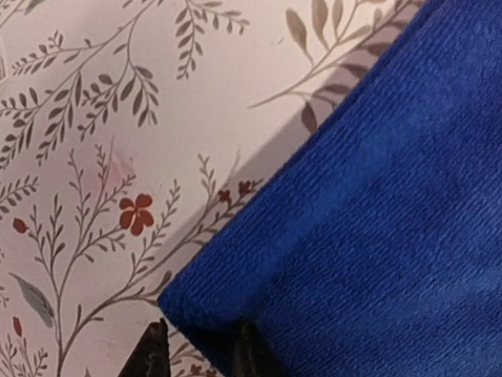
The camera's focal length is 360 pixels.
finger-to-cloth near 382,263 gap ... 54 mm
